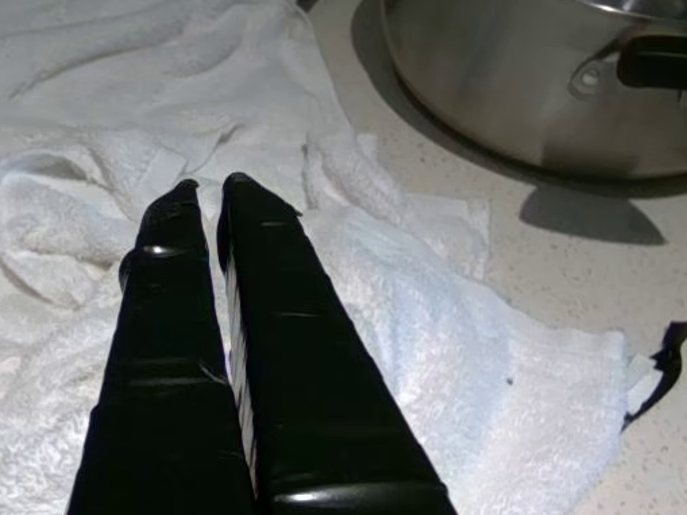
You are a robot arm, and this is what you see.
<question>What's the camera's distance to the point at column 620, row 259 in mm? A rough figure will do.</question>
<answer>The depth is 494 millimeters.</answer>
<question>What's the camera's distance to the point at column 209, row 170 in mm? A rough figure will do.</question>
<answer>The depth is 463 millimeters.</answer>
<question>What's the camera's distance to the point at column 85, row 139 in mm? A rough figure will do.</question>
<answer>The depth is 449 millimeters.</answer>
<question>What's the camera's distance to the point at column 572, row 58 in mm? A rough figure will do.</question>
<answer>The depth is 471 millimeters.</answer>
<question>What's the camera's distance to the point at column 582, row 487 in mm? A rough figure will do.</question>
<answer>The depth is 376 millimeters.</answer>
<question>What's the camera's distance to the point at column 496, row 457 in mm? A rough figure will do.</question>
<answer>The depth is 370 millimeters.</answer>
